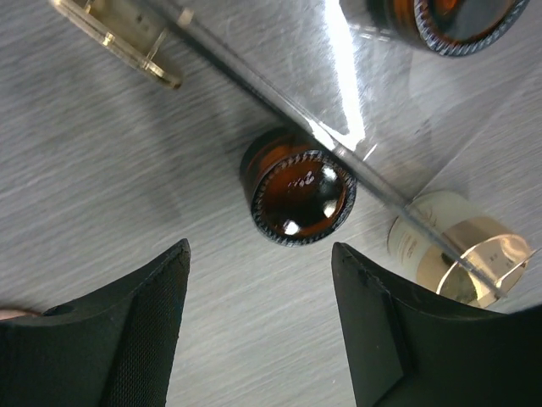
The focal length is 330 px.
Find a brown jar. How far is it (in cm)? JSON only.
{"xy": [300, 192], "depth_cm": 13.4}
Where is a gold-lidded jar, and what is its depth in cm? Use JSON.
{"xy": [497, 250], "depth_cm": 16.1}
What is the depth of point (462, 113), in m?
0.17
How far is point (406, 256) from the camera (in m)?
0.19
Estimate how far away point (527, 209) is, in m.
0.22
